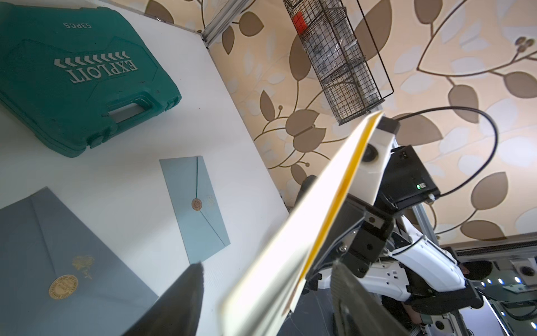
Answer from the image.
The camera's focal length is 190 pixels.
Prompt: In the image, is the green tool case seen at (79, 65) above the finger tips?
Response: yes

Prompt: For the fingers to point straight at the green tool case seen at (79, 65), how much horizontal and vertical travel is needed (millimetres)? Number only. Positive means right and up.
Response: (-290, +89)

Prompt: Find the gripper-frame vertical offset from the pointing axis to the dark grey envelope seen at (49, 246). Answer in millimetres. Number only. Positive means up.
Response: -105

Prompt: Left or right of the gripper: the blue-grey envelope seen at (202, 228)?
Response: left

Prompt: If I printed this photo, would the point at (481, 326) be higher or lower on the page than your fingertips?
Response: lower

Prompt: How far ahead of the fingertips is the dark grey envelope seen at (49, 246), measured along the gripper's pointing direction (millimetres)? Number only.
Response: 109

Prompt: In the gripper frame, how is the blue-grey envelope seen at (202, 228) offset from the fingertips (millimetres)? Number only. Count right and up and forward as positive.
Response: (-146, -214, +254)

